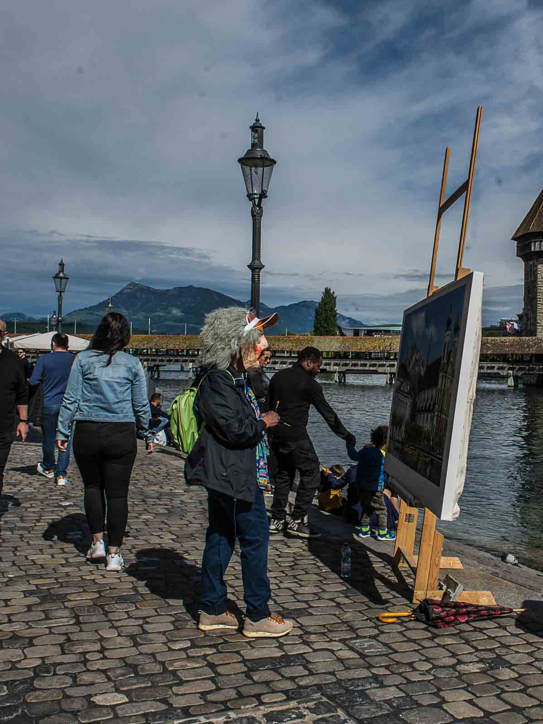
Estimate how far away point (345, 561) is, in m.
5.586
